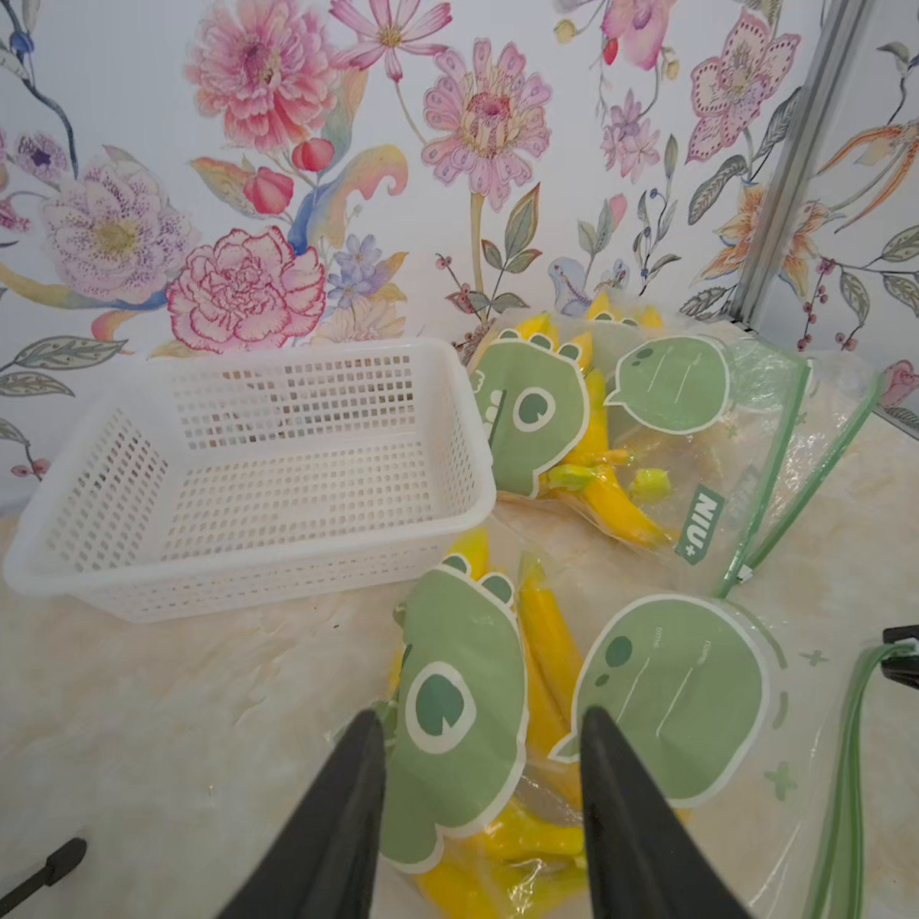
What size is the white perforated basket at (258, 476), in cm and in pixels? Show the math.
True size ≈ 35.1 cm
Edges: (26, 508), (486, 443)
Size in the image = √((486 - 26)² + (508 - 443)²) = 465 px
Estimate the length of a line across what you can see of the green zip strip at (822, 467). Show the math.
True size ≈ 21.2 cm
Edges: (752, 569), (880, 385)
Size in the image = √((880 - 752)² + (569 - 385)²) = 224 px
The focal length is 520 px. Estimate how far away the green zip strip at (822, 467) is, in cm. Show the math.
Depth = focal length × true size / size in the image = 520 × 21.2 / 224 = 49.2 cm
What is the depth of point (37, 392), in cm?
50.0
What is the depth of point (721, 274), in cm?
82.9
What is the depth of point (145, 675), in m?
0.404
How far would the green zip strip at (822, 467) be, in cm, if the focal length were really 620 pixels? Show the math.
Depth = focal length × true size / size in the image = 620 × 21.2 / 224 = 58.7 cm
